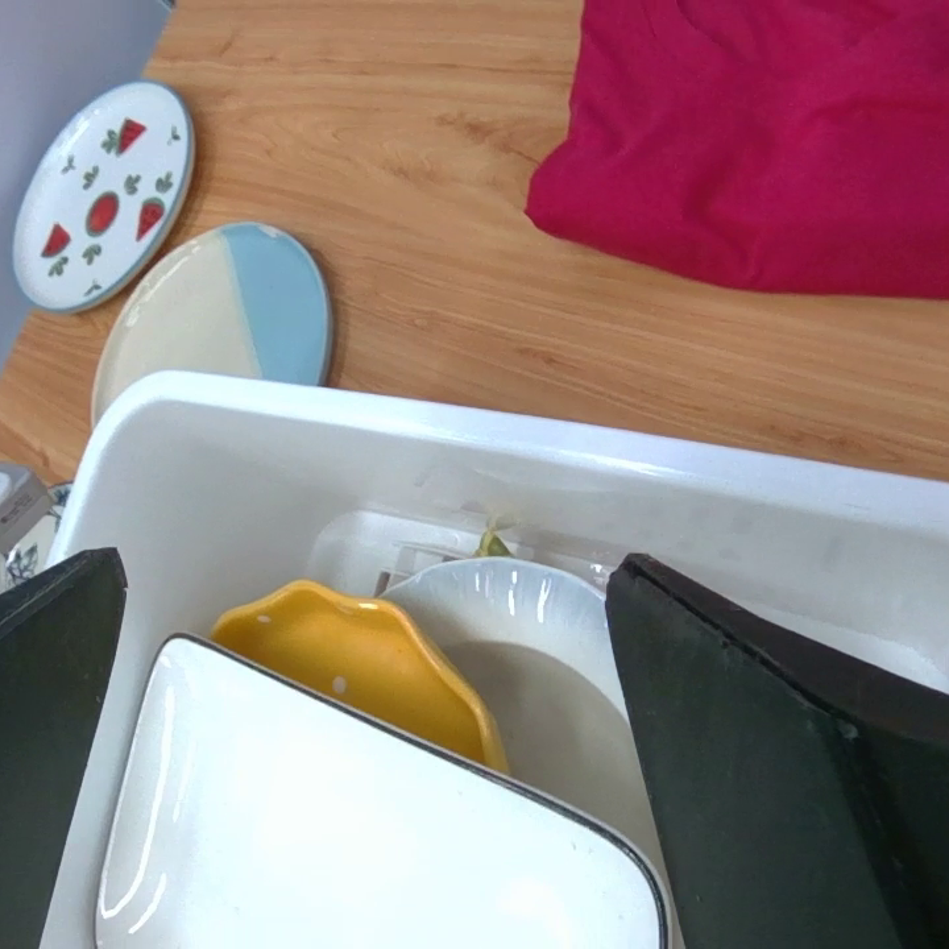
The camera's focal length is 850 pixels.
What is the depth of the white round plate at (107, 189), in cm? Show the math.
Physical size ≈ 20.4 cm
Edges: (48, 309), (160, 85)
Apparent size = sqrt((160 - 48)^2 + (309 - 85)^2) = 250 px
Depth = focal length * physical size / apparent size = 850 * 20.4 / 250 = 69.4 cm
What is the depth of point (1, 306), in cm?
77.4
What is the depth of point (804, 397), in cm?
37.5
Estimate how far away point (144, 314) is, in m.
0.63
